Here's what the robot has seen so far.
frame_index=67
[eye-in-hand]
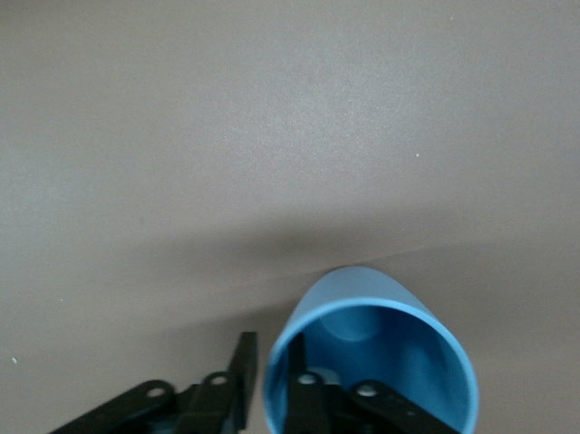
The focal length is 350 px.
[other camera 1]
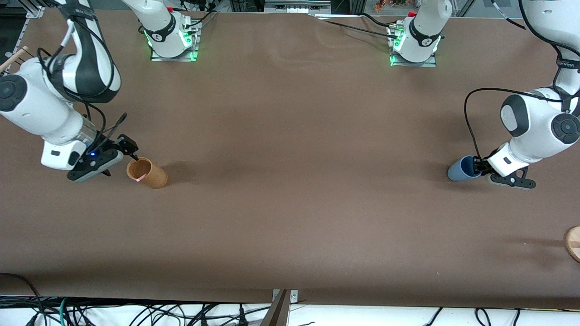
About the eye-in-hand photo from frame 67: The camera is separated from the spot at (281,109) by 20.3 cm.
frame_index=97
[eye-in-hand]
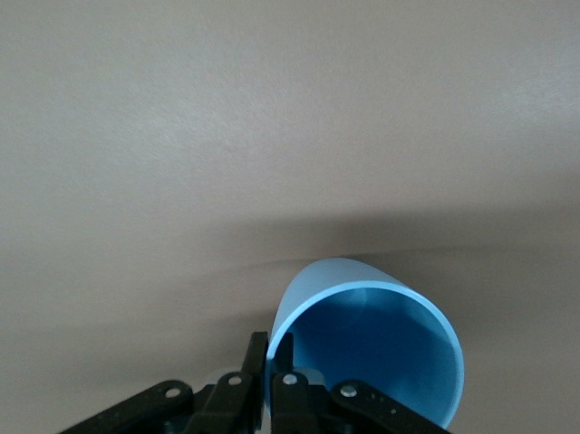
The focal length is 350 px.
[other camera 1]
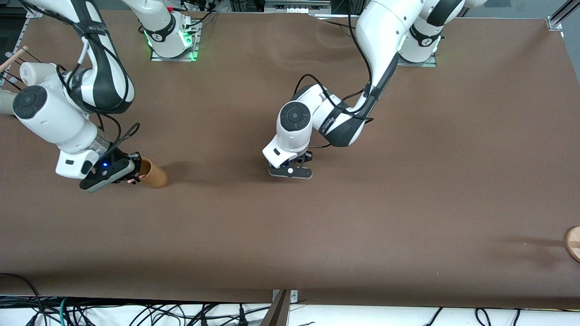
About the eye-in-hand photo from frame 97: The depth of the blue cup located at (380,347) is 20.0 cm.
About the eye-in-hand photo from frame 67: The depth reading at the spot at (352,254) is 21.6 cm.
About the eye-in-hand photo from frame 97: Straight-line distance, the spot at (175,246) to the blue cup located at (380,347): 13.7 cm.
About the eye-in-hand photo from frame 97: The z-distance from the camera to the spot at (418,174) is 22.0 cm.
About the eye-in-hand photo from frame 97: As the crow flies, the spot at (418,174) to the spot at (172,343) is 19.3 cm.
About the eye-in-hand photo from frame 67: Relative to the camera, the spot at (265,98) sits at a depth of 20.2 cm.
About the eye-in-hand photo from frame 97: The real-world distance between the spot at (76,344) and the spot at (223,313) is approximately 10.1 cm.
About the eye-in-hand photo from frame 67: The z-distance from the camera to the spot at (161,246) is 22.0 cm.
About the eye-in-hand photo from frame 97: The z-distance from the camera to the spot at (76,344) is 23.1 cm.
